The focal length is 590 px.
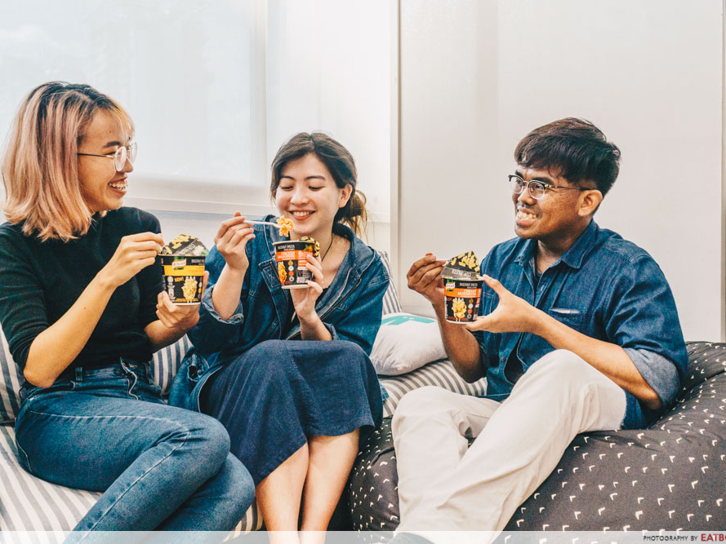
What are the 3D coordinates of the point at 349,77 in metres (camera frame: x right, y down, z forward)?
(-0.06, -0.94, 2.84)

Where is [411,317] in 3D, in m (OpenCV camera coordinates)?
(0.19, 0.18, 2.27)

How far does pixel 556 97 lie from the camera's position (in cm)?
226

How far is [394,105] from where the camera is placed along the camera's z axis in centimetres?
284

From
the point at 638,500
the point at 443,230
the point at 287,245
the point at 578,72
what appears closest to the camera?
the point at 638,500

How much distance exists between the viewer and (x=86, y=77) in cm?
203

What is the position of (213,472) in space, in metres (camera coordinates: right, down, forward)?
(-0.29, 0.40, 1.16)

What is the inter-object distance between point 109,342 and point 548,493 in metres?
1.04

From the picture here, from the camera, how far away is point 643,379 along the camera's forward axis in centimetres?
135

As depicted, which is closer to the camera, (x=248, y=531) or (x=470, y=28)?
(x=248, y=531)

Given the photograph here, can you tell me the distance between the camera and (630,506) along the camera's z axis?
1.12 m

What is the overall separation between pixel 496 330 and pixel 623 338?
300mm

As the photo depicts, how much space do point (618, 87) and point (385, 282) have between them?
1.16 meters

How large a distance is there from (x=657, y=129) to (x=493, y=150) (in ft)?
2.14

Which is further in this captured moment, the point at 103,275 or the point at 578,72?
the point at 578,72

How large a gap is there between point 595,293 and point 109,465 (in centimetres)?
117

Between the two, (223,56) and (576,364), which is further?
(223,56)

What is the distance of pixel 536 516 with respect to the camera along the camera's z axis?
114 cm

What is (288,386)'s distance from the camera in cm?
135

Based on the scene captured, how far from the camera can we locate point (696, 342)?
171 centimetres

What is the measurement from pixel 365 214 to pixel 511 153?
0.68 meters

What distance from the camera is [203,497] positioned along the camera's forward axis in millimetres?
1151

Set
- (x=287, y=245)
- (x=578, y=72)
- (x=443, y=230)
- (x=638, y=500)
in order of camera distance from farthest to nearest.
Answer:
1. (x=443, y=230)
2. (x=578, y=72)
3. (x=287, y=245)
4. (x=638, y=500)
